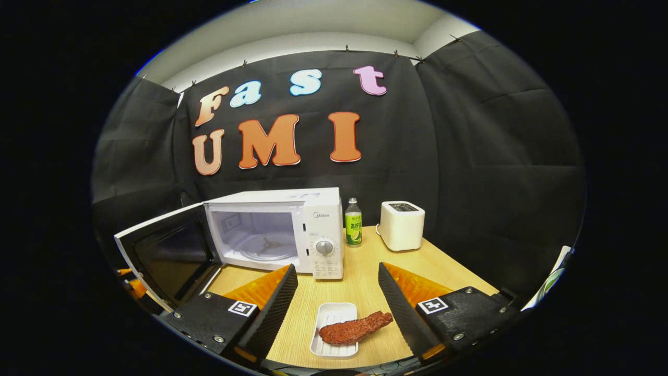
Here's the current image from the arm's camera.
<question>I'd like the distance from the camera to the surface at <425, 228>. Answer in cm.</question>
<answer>86.4</answer>
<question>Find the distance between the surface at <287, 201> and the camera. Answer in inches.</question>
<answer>15.3</answer>
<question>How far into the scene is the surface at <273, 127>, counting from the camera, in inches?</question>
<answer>30.8</answer>
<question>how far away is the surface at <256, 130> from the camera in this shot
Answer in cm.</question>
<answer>77.5</answer>
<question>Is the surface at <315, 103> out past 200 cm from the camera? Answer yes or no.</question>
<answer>No.</answer>
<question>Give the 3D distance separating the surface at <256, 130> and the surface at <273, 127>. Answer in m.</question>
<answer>0.102</answer>
